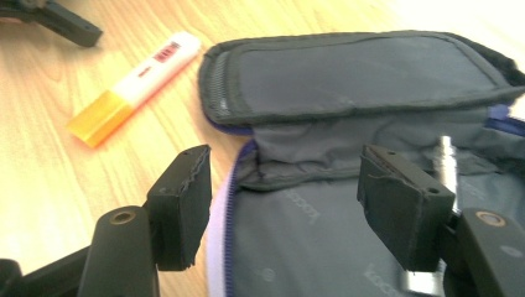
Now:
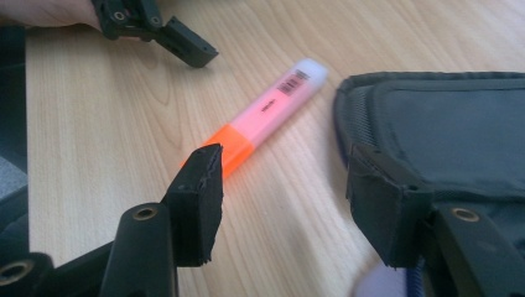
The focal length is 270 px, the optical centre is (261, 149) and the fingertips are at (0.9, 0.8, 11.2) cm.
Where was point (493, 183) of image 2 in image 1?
[301, 108]
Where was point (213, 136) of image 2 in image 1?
[96, 101]
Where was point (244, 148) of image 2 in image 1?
[123, 108]
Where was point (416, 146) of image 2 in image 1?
[253, 89]
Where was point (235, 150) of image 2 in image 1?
[115, 109]
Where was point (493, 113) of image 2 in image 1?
[320, 61]
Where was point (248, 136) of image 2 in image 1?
[126, 98]
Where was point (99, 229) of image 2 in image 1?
out of view
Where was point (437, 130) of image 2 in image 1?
[273, 77]
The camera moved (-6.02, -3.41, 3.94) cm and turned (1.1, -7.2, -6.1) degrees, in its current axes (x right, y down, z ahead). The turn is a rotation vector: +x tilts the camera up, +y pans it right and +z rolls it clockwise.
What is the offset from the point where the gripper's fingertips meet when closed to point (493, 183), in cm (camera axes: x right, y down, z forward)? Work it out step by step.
In image 1: (301, 108)
Lens distortion: small
Corrected for the turn = (301, 108) rotated by (-1.1, 7.2, 6.1) degrees = (340, 119)
Parallax in x = 340 - 493 = -153 px
Pixels from centre = 340 - 261 = 79 px
Depth = (focal length * move right - pixels from centre * move ahead) / parallax = (270 * (-6.02) - 79 * 3.94) / (-153) = (-1625.4 - 311.26) / (-153) = -1936.66 / (-153) = 12.7 cm
Right of the camera ≈ 11.1 cm
Down from the camera ≈ 1.7 cm
From the fingertips = (right, down, depth) - fingertips = (11.1, 1.7, 12.7) - (0.9, 0.8, 11.2) = (10.2, 0.9, 1.5) cm
Would closing now pinch that exact spot? no
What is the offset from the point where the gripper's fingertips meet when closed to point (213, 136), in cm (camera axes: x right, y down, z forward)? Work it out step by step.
In image 1: (96, 101)
Lens distortion: small
Corrected for the turn = (96, 101) rotated by (-1.1, 7.2, 6.1) degrees = (145, 95)
Parallax in x = 145 - 213 = -68 px
Pixels from centre = 145 - 261 = -116 px
Depth = (focal length * move right - pixels from centre * move ahead) / parallax = (270 * (-6.02) - (-116) * 3.94) / (-68) = (-1625.4 - (-457.04)) / (-68) = -1168.36 / (-68) = 17.2 cm
Right of the camera = (x - centre x) * depth / focal length = (213 - 261) * 17.2 / 270 = -3.1 cm
Down from the camera = (y - centre y) * depth / focal length = (136 - 149) * 17.2 / 270 = -0.8 cm
From the fingertips = (right, down, depth) - fingertips = (-3.1, -0.8, 17.2) - (0.9, 0.8, 11.2) = (-4.0, -1.6, 6.0) cm
Would closing now pinch that exact spot? no
